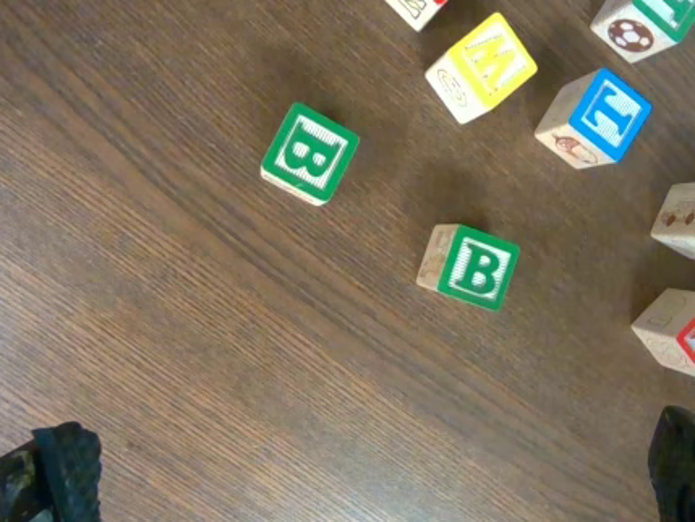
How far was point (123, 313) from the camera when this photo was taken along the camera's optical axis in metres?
0.227

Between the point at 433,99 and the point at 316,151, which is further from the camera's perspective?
the point at 433,99

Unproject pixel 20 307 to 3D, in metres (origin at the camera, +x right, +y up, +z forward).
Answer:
(-0.136, -0.019, 0.221)

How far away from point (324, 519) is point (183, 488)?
0.218 ft

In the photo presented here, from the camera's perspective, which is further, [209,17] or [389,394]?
[389,394]

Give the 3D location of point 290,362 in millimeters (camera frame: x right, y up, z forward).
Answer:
(-26, -46, 240)

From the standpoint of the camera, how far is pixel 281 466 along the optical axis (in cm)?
24.2

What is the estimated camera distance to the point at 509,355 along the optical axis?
10.08 inches

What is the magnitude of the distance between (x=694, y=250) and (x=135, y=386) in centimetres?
26.8

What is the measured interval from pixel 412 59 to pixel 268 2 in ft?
0.224

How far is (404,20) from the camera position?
23.9 centimetres

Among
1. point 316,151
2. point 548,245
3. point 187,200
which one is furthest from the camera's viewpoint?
point 548,245

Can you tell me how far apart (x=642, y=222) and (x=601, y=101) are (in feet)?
0.248

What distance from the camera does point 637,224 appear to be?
263 millimetres

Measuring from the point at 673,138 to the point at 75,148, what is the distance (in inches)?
11.16

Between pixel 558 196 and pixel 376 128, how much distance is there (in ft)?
0.314

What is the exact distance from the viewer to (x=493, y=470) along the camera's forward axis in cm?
25.8

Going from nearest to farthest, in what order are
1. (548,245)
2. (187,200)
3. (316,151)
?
(316,151)
(187,200)
(548,245)

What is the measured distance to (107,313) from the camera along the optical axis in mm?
226

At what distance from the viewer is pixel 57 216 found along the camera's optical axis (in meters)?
0.221

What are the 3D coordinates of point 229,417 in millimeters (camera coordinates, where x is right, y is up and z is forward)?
(-53, -70, 237)

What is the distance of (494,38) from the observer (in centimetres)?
21.4
